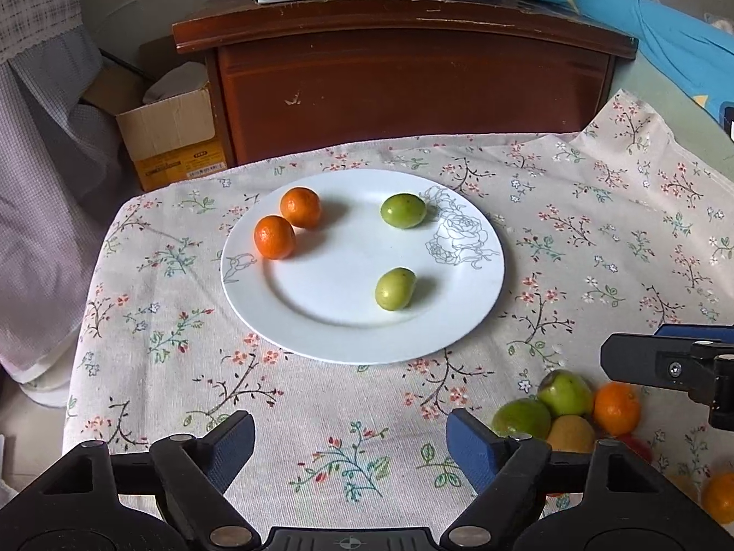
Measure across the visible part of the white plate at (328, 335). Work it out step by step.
Actual span ≈ 20.7 cm
Edges: (220, 267), (507, 267)
Span in pixels = 507 − 220 = 287 px
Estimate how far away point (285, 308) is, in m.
0.267
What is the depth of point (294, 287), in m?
0.283
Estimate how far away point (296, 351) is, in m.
0.236
